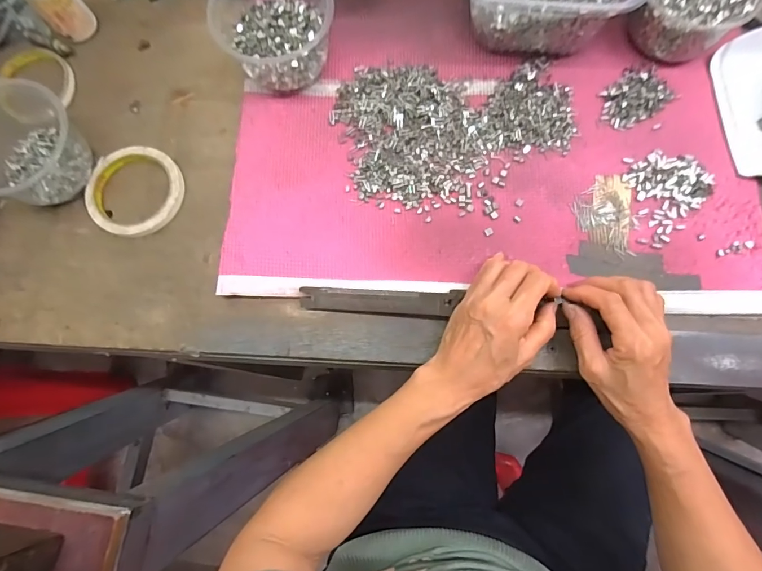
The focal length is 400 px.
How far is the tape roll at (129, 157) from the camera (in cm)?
41.8
